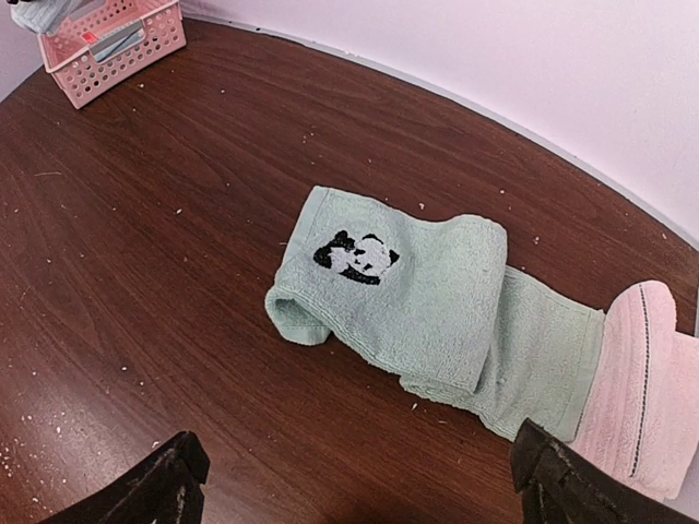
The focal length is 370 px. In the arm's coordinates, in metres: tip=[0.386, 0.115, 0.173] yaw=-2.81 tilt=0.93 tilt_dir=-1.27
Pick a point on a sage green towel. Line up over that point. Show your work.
Sage green towel: at (416, 294)
Spot straight below the gripper: (352, 453)
Error right in the image ≈ 0.049 m
Error up in the image ≈ 0.114 m
Image right, in the arm's axes = (cos(yaw), sin(yaw)) = (cos(-2.81), sin(-2.81)) = (-0.946, -0.326)
Image up, in the arm's axes = (-sin(yaw), cos(yaw)) = (0.326, -0.946)
Move = error right × image right + error up × image up = 0.049 × (-0.946, -0.326) + 0.114 × (0.326, -0.946) = (-0.009, -0.124) m
Target = tip + move = (0.386, 0.115) + (-0.009, -0.124) = (0.377, -0.009) m
Length of the move = √((-0.009)² + (-0.124)²) = 0.124 m
Already lined up (within 0.02 m)? 0.124 ≥ 0.02, so no
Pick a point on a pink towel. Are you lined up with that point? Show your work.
Pink towel: at (639, 423)
Spot straight below the gripper: (352, 453)
Error right in the image ≈ 0.175 m
Error up in the image ≈ -0.006 m (measured in the arm's xy plane; from this camera angle, the point appears above the landing spot)
Image right, in the arm's axes = (cos(yaw), sin(yaw)) = (cos(-2.81), sin(-2.81)) = (-0.946, -0.326)
Image up, in the arm's axes = (-sin(yaw), cos(yaw)) = (0.326, -0.946)
Move = error right × image right + error up × image up = 0.175 × (-0.946, -0.326) + (-0.006) × (0.326, -0.946) = (-0.168, -0.051) m
Target = tip + move = (0.386, 0.115) + (-0.168, -0.051) = (0.218, 0.064) m
Length of the move = √((-0.168)² + (-0.051)²) = 0.176 m
Lined up (within 0.02 m)? 0.176 ≥ 0.02, so no
